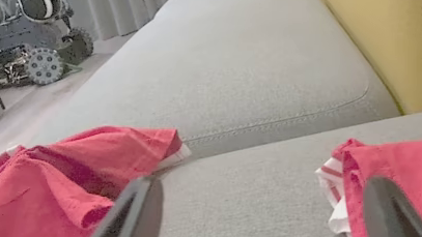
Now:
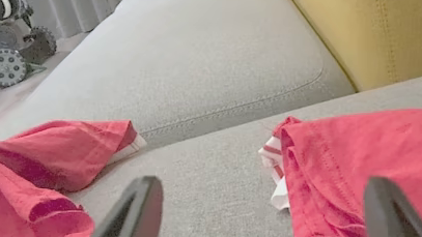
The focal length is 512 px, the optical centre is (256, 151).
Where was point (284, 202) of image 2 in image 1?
[343, 226]
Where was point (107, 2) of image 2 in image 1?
[145, 7]
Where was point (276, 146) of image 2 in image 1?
[335, 168]
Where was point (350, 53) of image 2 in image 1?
[398, 73]
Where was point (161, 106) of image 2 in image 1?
[203, 115]
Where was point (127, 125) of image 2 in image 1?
[173, 134]
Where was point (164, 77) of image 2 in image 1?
[207, 86]
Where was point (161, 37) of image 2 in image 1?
[203, 46]
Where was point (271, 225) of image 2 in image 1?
out of view
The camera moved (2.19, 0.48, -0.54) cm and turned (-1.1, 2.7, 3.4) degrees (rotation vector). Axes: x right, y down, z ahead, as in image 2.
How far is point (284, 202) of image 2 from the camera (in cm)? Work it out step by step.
Match in image 1: (343, 226)
Lens distortion: small
Without the rotation = (343, 226) rotated by (1.1, -2.7, -3.4) degrees = (322, 211)
Parallax in x = 322 - 284 = 38 px
Pixels from centre = 322 - 256 = 66 px
Depth = (focal length * move right - pixels from centre * move ahead) / parallax = (512 * 2.19 - 66 * (-0.54)) / 38 = (1121.28 - (-35.64)) / 38 = 1156.92 / 38 = 30.4 cm
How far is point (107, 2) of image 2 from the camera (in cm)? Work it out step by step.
Match in image 1: (145, 7)
Lens distortion: small
Without the rotation = (145, 7) rotated by (1.1, -2.7, -3.4) degrees = (110, 2)
Parallax in x = 110 - 107 = 3 px, too small to triangulate
Depth by eye: about 368.2 cm
